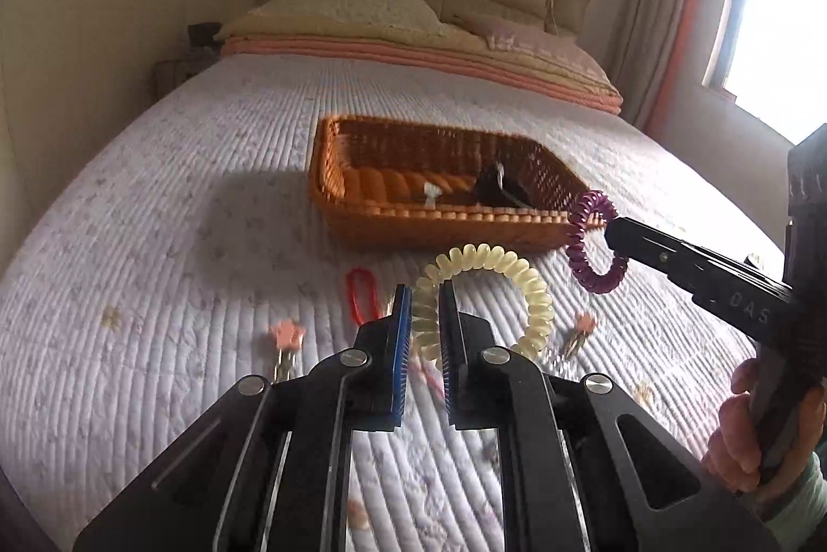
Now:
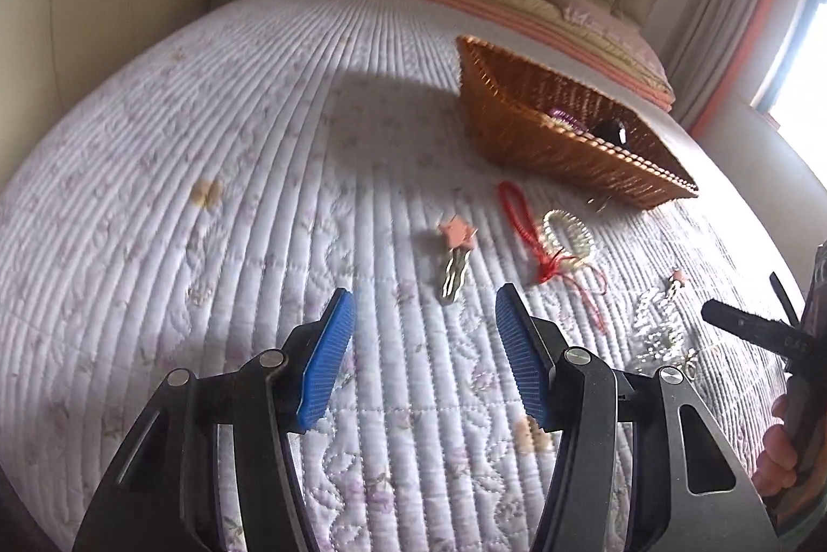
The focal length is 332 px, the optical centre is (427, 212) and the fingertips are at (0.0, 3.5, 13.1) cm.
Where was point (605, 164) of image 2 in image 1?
[462, 228]
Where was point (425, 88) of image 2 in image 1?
[301, 176]
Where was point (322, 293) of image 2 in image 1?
[182, 392]
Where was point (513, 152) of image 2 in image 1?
[364, 237]
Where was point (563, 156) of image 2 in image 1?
[412, 231]
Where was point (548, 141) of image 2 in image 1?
[386, 224]
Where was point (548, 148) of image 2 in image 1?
[391, 229]
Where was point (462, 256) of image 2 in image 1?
[287, 357]
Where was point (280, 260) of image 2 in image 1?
[155, 367]
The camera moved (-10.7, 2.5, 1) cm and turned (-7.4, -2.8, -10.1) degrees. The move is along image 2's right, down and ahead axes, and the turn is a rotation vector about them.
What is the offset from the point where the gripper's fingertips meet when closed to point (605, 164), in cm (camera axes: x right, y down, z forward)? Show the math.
Same point in image 1: (462, 228)
Lens distortion: too large to triangulate
Depth ≈ 24.7 cm
Right of the camera ≈ 14.9 cm
Down from the camera ≈ -4.0 cm
From the fingertips = (right, down, depth) - fingertips = (14.9, -4.0, 24.7) - (0.0, 3.5, 13.1) = (14.9, -7.5, 11.6) cm
Would closing now pinch that exact spot? no
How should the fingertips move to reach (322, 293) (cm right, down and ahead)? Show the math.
Same point in image 1: (182, 392)
Lens distortion: too large to triangulate
Depth ≈ 14.3 cm
Right of the camera ≈ -4.8 cm
Down from the camera ≈ 3.7 cm
From the fingertips = (right, down, depth) - fingertips = (-4.8, 3.7, 14.3) - (0.0, 3.5, 13.1) = (-4.8, 0.2, 1.2) cm
Would closing now pinch that exact spot? maybe
